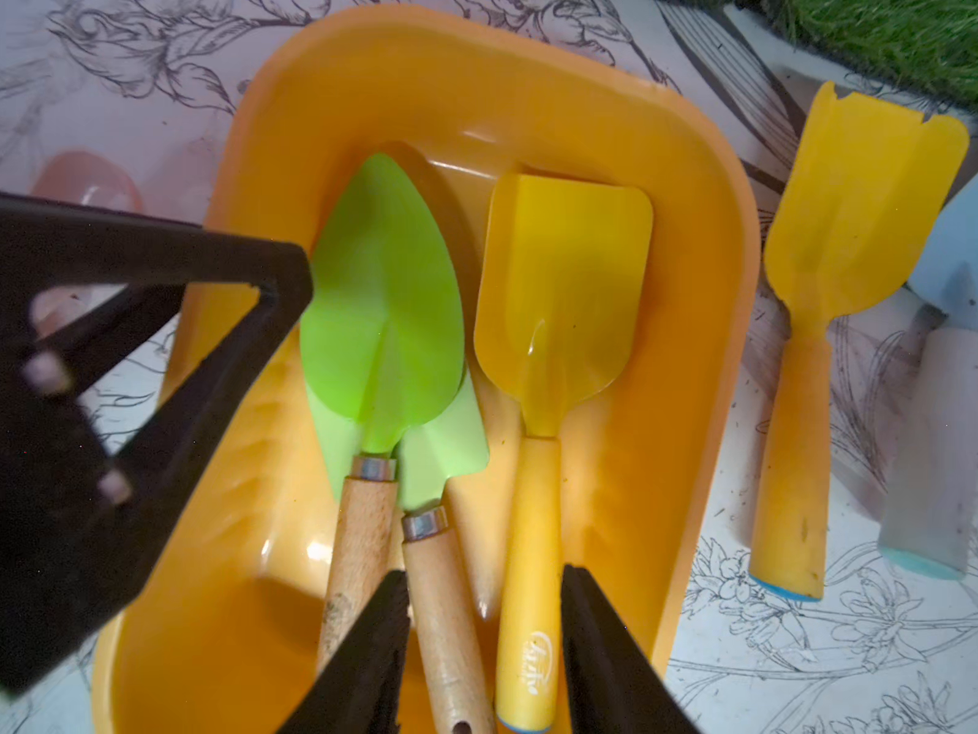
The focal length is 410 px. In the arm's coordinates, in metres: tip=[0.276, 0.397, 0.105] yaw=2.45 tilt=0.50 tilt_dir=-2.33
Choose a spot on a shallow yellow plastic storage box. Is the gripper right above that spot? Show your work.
Shallow yellow plastic storage box: pixel (416, 84)
Going straight down, the gripper lands at: (480, 488)
Offset right in the image ≈ -0.025 m
Offset up in the image ≈ 0.143 m
Image right, in the arm's axes = (cos(yaw), sin(yaw)) = (cos(2.45), sin(2.45)) = (-0.770, 0.638)
Image up, in the arm's axes = (-sin(yaw), cos(yaw)) = (-0.638, -0.770)
Move = offset right × image right + offset up × image up = -0.025 × (-0.770, 0.638) + 0.143 × (-0.638, -0.770) = (-0.072, -0.126) m
Target = tip + move = (0.276, 0.397) + (-0.072, -0.126) = (0.204, 0.271) m
Length of the move = √((-0.072)² + (-0.126)²) = 0.145 m
Lined up (within 0.02 m)? 0.145 ≥ 0.02, so no
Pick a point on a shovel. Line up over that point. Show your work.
Shovel: pixel (877, 163)
Going straight down, the gripper lands at: (480, 488)
Offset right in the image ≈ 0.176 m
Offset up in the image ≈ 0.138 m
Image right, in the arm's axes = (cos(yaw), sin(yaw)) = (cos(2.45), sin(2.45)) = (-0.770, 0.638)
Image up, in the arm's axes = (-sin(yaw), cos(yaw)) = (-0.638, -0.770)
Move = offset right × image right + offset up × image up = 0.176 × (-0.770, 0.638) + 0.138 × (-0.638, -0.770) = (-0.224, 0.006) m
Target = tip + move = (0.276, 0.397) + (-0.224, 0.006) = (0.052, 0.403) m
Length of the move = √((-0.224)² + 0.006²) = 0.224 m
Lined up before moving (within 0.02 m)? 0.224 ≥ 0.02, so no
